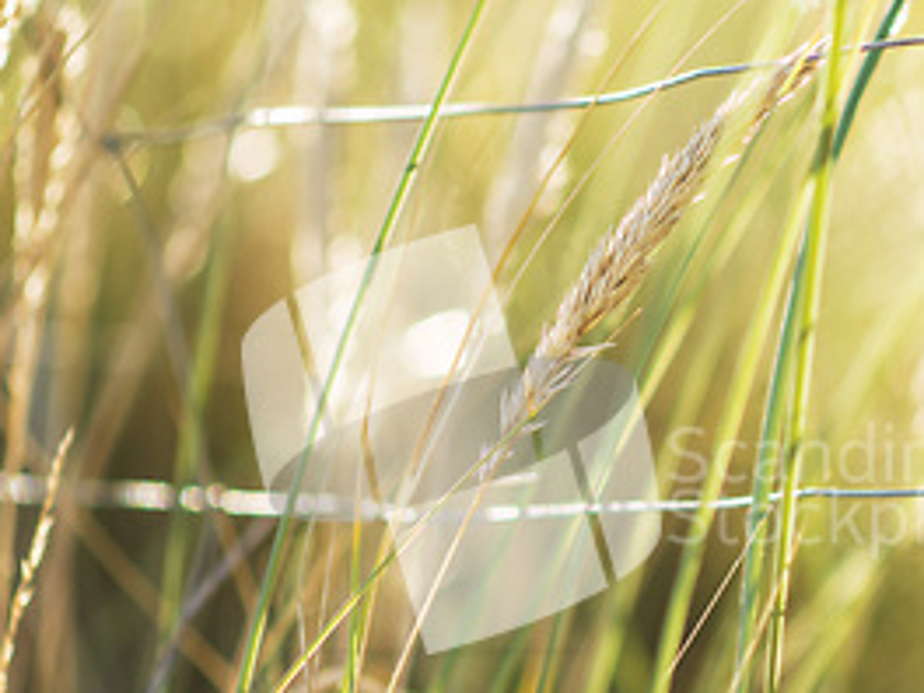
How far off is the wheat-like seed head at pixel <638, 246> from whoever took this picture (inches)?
Around 24.9 in.
